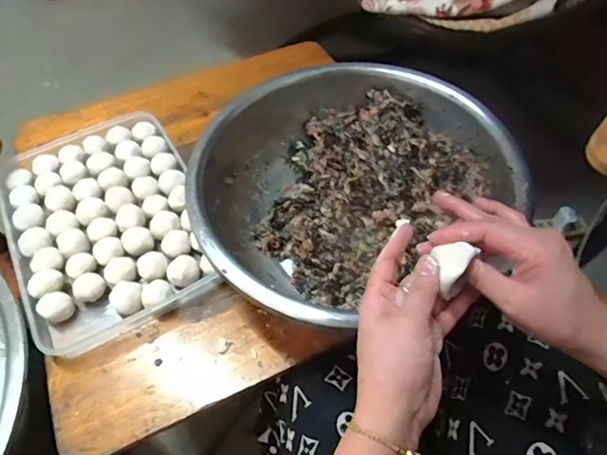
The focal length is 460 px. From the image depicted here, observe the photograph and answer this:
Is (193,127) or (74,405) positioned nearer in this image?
(74,405)

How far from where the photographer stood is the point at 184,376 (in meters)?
0.54

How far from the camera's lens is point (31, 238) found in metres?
0.61

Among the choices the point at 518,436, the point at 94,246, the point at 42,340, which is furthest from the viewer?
the point at 94,246

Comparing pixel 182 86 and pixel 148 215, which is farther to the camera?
pixel 182 86

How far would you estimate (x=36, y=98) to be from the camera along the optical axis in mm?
1754

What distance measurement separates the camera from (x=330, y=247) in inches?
22.39

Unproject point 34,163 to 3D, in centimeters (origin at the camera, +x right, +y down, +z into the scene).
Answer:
(-40.6, -9.7, 68.4)

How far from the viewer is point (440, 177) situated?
0.57m

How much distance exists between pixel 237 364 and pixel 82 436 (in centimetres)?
18.1

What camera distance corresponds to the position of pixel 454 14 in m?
0.80

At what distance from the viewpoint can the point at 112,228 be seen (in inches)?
24.54

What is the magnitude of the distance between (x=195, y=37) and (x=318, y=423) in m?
1.69

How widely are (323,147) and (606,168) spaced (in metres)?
0.35

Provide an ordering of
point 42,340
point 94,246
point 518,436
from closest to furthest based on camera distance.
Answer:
point 518,436, point 42,340, point 94,246

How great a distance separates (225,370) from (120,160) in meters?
0.36

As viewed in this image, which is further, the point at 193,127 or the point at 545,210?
the point at 545,210

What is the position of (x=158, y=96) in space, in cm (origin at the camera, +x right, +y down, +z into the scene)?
(-26.6, -24.0, 83.0)

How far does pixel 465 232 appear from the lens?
350 millimetres

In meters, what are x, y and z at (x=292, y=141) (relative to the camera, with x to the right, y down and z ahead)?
(-0.017, -0.130, 0.688)

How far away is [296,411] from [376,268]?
0.814 feet

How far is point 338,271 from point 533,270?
27.0 centimetres

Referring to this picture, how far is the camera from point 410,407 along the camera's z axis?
0.31 metres
